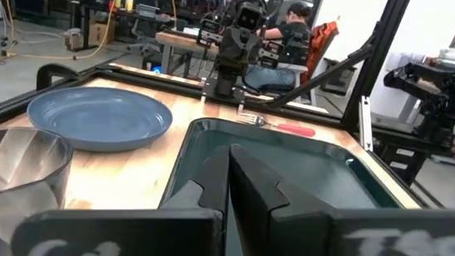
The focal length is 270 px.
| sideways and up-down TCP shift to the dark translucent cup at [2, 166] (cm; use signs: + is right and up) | -18.1, -6.7 |
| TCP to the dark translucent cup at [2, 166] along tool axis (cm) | 9.9 |
